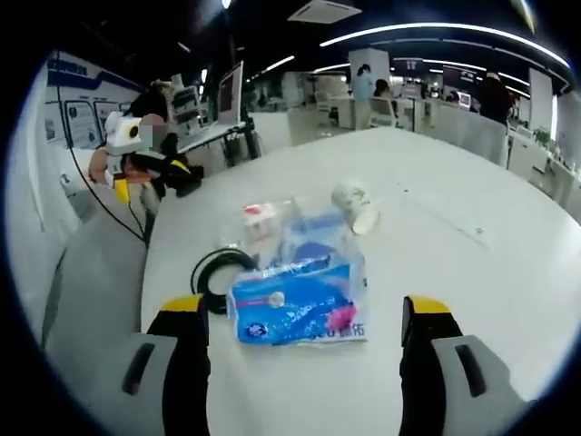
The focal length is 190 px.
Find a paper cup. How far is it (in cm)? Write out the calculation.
Pixel: (349, 197)
Edge pixels: (342, 184), (372, 229)
Apparent span = √((372 - 342)² + (229 - 184)²) = 54 px
Physical span ≈ 9.3 cm
Distance = focal length · physical span / apparent span = 190 · 9.3 / 54 = 32.7 cm
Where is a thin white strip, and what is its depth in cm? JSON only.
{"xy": [287, 59], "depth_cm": 384.9}
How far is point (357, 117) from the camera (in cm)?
329.5
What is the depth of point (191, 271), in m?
0.29
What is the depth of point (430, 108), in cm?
254.7
